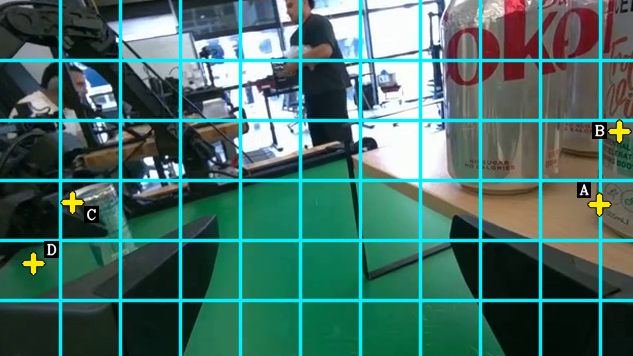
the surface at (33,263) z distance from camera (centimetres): 55.8
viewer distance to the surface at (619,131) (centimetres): 13.5
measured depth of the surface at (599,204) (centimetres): 14.9
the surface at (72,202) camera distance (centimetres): 40.7
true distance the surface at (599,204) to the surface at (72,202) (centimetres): 50.1
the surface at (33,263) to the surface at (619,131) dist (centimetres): 75.7
